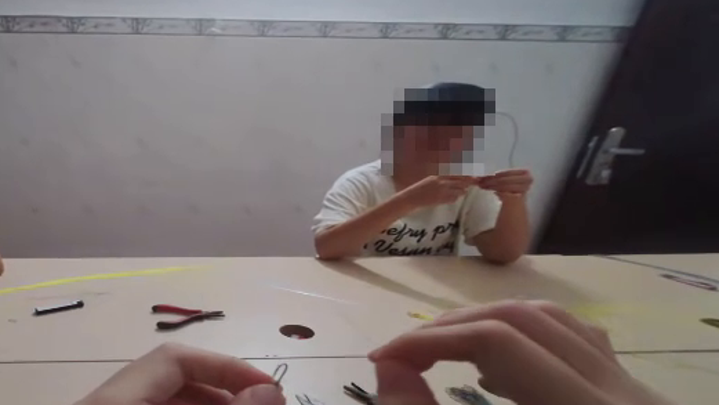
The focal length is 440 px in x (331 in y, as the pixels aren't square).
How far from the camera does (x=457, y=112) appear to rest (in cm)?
124.8

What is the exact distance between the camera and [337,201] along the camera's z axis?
124.4 cm

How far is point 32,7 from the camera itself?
58.13 inches

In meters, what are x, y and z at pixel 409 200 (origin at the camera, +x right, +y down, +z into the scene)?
(0.086, 0.000, 0.985)

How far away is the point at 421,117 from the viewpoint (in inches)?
48.16

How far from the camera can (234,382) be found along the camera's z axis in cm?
12.9

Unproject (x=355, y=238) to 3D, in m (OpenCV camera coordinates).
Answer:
(-0.012, 0.109, 1.087)

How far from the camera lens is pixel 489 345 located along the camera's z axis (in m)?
0.142

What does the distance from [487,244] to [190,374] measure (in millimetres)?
1144

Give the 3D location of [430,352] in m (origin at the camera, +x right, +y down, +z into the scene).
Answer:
(0.021, 0.061, 0.147)

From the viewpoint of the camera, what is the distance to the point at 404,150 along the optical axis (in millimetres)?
1216

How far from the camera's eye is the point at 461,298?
0.965 m

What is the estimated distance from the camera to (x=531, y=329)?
0.153m
